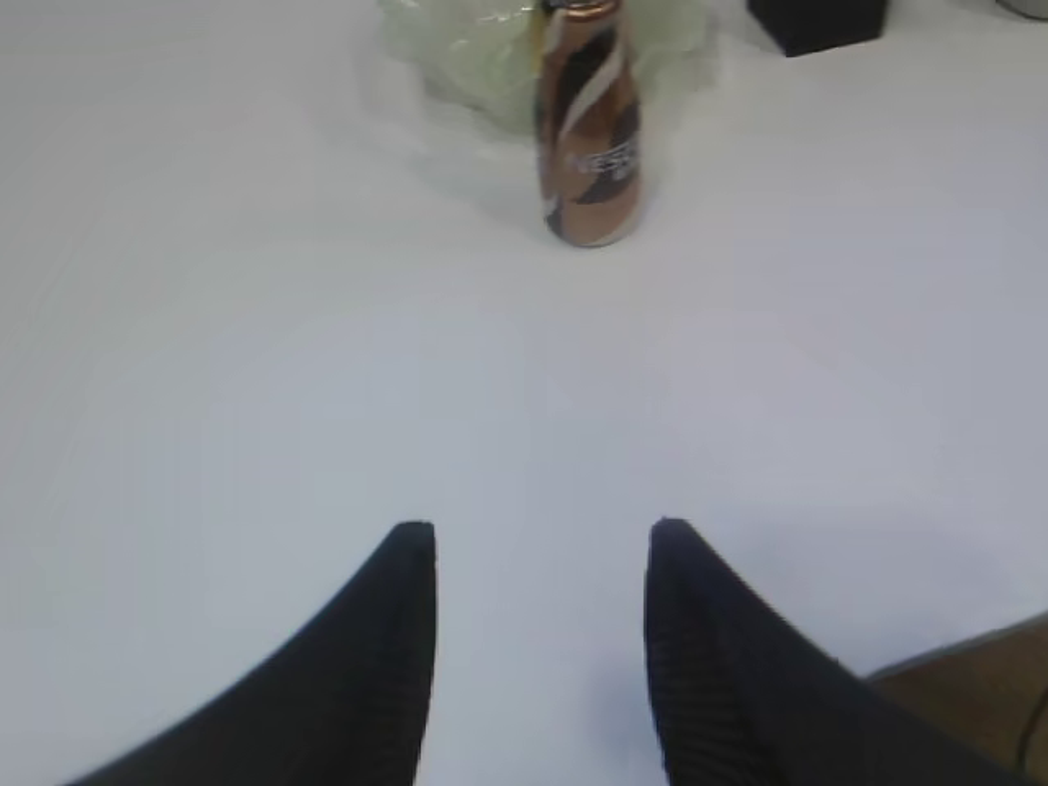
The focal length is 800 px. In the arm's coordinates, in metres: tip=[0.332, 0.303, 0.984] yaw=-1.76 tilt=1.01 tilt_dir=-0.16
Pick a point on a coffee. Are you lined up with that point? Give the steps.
Coffee: pixel (588, 140)
Where the gripper would land if it went straight down: below the picture
Error right in the picture ~ 0.021 m
Error up in the picture ~ 0.291 m
Picture right, in the arm's axes = (cos(yaw), sin(yaw)) = (cos(-1.76), sin(-1.76)) = (-0.188, -0.982)
Picture up, in the arm's axes = (-sin(yaw), cos(yaw)) = (0.982, -0.188)
Move = error right * picture right + error up * picture up = 0.021 * (-0.188, -0.982) + 0.291 * (0.982, -0.188) = (0.282, -0.075) m
New position = tip + move = (0.332, 0.303) + (0.282, -0.075) = (0.614, 0.228) m
Length of the move = sqrt(0.282**2 + (-0.075)**2) = 0.292 m
Lined up (within 0.02 m)? 0.292 >= 0.02, so no
